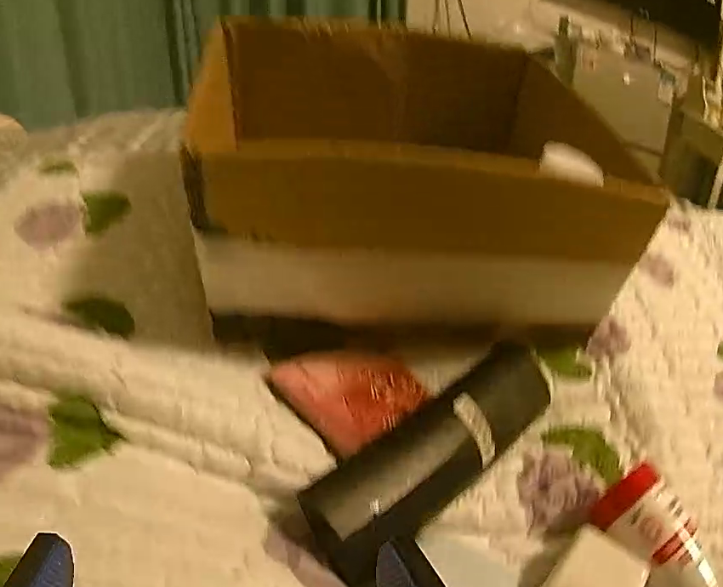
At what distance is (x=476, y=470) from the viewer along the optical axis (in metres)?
0.203

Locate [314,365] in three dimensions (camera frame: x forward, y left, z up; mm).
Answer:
(240, 22, -33)

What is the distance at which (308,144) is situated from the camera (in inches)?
14.63

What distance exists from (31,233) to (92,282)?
6.6 centimetres

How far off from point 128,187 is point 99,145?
107 millimetres

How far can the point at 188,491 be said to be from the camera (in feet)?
0.541

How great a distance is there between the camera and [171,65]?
1932 millimetres

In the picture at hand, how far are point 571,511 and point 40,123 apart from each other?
1.398 m

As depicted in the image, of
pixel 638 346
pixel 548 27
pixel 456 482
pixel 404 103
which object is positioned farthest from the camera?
pixel 548 27

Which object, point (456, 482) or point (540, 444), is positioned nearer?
point (456, 482)

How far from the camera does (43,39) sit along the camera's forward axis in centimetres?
107.5

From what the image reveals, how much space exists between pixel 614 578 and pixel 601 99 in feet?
5.685

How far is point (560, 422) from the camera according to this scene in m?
0.248

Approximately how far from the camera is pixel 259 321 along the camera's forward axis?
0.238 metres

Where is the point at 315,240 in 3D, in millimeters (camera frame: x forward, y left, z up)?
(205, 17, 21)

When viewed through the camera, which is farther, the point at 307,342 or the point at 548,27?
the point at 548,27

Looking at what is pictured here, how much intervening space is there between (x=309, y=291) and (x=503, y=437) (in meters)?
0.105

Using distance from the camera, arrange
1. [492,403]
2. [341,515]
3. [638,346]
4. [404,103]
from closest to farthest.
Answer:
[341,515] < [492,403] < [638,346] < [404,103]

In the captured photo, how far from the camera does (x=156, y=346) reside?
23.1cm

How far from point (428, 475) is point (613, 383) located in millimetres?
146

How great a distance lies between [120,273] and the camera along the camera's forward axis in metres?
0.264

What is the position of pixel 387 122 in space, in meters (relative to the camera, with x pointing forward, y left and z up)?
(0.370, -0.024, 0.125)

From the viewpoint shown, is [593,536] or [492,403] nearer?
[593,536]
